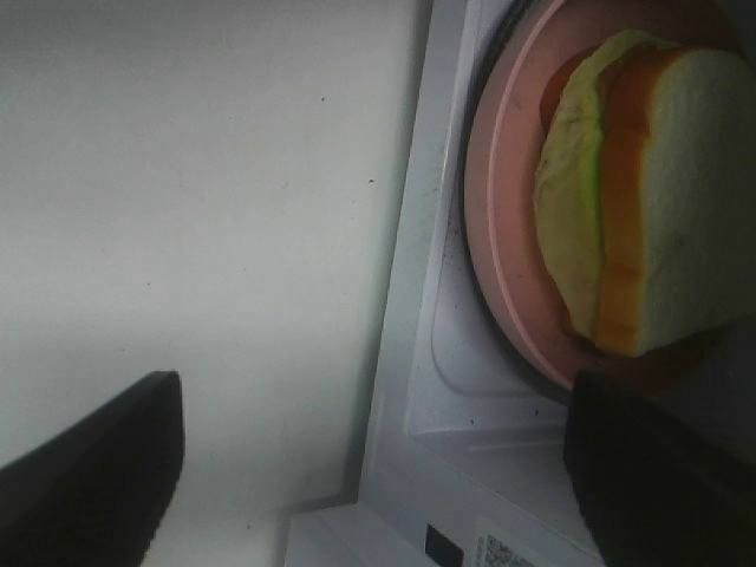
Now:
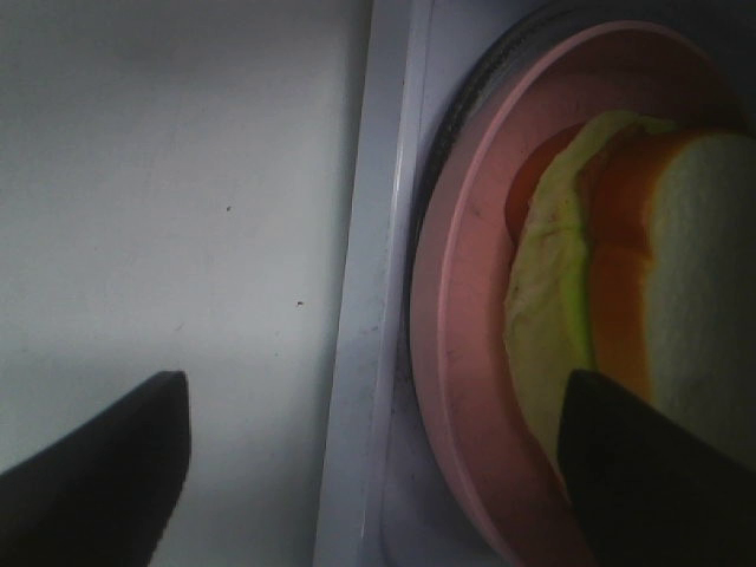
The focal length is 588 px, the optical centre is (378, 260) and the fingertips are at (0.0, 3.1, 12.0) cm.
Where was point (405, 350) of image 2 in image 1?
[456, 210]
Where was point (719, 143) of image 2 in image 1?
[712, 58]
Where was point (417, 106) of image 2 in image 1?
[477, 19]
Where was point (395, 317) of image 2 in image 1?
[450, 182]
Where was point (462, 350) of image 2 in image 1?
[501, 209]
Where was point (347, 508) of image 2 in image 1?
[409, 318]
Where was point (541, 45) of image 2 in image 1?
out of view
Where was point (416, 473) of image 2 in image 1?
[459, 304]
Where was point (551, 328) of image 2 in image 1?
[570, 194]
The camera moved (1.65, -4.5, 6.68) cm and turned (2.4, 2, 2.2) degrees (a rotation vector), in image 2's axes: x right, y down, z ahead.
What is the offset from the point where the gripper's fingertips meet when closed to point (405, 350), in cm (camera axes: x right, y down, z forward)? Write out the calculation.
Same point in image 1: (456, 210)
Lens distortion: small
Without the rotation = (456, 210) rotated by (-2.4, -2, -2.2) degrees = (434, 232)
Disparity in y = 232 - 350 = -118 px
Pixels from centre = 232 - 260 = -28 px
Depth = (focal length · move down - pixels from centre · move ahead) / disparity = (588 · (-4.5) - (-28) · 6.68) / (-118) = (-2646 - (-187.04)) / (-118) = -2458.96 / (-118) = 20.8 cm
Right of the camera = (x - centre x) · depth / focal length = (405 - 378) · 20.8 / 588 = 1.0 cm
Down from the camera = (y - centre y) · depth / focal length = (350 - 260) · 20.8 / 588 = 3.2 cm
Offset = (right, down, depth) - fingertips = (1.0, 3.2, 20.8) - (0.0, 3.1, 12.0) = (1.0, 0.1, 8.8) cm
Between the fingers? no
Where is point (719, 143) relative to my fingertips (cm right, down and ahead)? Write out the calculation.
Same point in image 1: (712, 58)
Lens distortion: small
Without the rotation = (712, 58) rotated by (-2.4, -2, -2.2) degrees = (674, 77)
Disparity in y = 77 - 143 = -66 px
Pixels from centre = 77 - 260 = -183 px
Depth = (focal length · move down - pixels from centre · move ahead) / disparity = (588 · (-4.5) - (-183) · 6.68) / (-66) = (-2646 - (-1222.44)) / (-66) = -1423.56 / (-66) = 21.6 cm
Right of the camera ≈ 12.3 cm
Down from the camera ≈ -4.3 cm
Offset = (right, down, depth) - fingertips = (12.3, -4.3, 21.6) - (0.0, 3.1, 12.0) = (12.3, -7.4, 9.6) cm
Between the fingers? no
